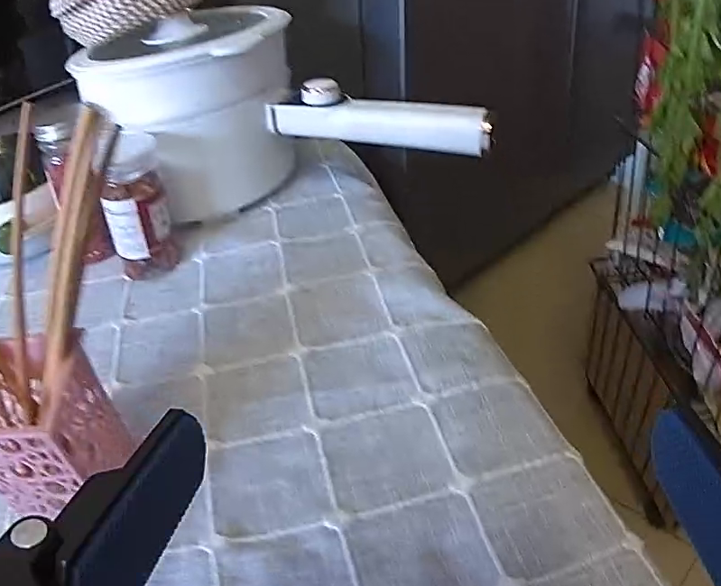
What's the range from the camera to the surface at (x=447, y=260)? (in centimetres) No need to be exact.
83 cm
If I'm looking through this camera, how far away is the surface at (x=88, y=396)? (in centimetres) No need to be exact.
28 cm
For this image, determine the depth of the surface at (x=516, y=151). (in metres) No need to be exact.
0.84 m
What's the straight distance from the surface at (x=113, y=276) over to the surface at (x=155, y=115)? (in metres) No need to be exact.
0.15 m
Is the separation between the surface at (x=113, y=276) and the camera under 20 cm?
no
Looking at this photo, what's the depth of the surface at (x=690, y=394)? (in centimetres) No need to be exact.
44 cm
